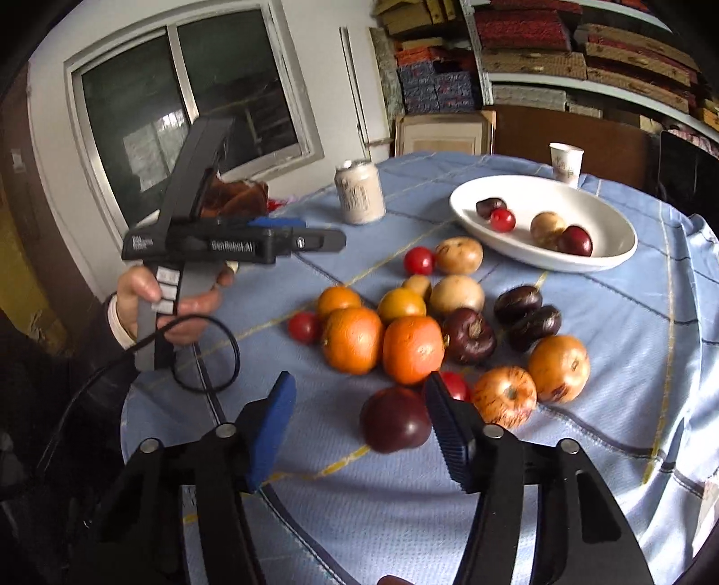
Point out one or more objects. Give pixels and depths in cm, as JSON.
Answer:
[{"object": "dark plum", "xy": [394, 425], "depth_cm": 12.8}, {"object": "striped apple", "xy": [504, 399], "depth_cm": 13.0}]

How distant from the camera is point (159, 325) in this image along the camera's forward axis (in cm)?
18.5

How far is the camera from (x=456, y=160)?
2.005 ft

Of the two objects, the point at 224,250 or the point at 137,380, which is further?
the point at 137,380

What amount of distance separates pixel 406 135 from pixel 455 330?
5.440 ft

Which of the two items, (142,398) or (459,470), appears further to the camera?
(142,398)

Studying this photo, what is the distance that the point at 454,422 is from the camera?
0.269 feet

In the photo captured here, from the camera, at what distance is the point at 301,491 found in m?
0.123

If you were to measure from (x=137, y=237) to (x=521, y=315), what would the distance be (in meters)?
0.277

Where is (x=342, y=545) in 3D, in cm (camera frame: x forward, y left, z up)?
(9.4, 0.9, -11.2)

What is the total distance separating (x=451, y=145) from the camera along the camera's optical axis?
1.256 metres

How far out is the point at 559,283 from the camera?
0.722ft

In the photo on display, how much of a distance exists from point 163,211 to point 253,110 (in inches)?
56.57

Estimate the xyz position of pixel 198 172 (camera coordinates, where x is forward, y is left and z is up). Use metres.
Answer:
(0.144, 0.108, 0.089)

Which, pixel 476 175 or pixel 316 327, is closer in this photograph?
pixel 316 327

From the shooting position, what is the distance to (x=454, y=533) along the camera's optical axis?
9.0 centimetres

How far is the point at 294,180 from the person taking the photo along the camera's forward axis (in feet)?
4.414

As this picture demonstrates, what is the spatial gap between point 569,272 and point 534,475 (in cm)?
24.7
